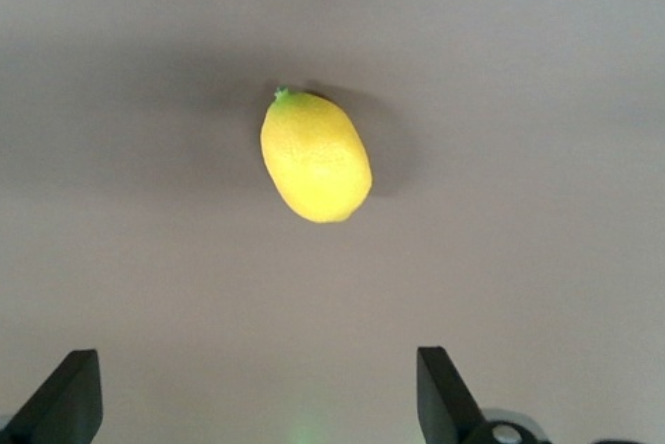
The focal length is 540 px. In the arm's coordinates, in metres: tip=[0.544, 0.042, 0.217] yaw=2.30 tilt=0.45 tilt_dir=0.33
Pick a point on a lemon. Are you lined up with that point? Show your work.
Lemon: at (312, 146)
Where the gripper would land: (337, 84)
Offset right in the picture ≈ -0.008 m
Offset up in the picture ≈ -0.018 m
Picture right, in the arm's axes = (cos(yaw), sin(yaw)) = (cos(2.30), sin(2.30)) = (-0.666, 0.746)
Picture up, in the arm's axes = (-sin(yaw), cos(yaw)) = (-0.746, -0.666)
Move = offset right × picture right + offset up × picture up = -0.008 × (-0.666, 0.746) + (-0.018) × (-0.746, -0.666) = (0.019, 0.006) m
New position = tip + move = (0.544, 0.042) + (0.019, 0.006) = (0.563, 0.048) m
Length of the move = √(0.019² + 0.006²) = 0.01992 m
Lined up (within 0.02 m)? 0.01992 < 0.02, so yes
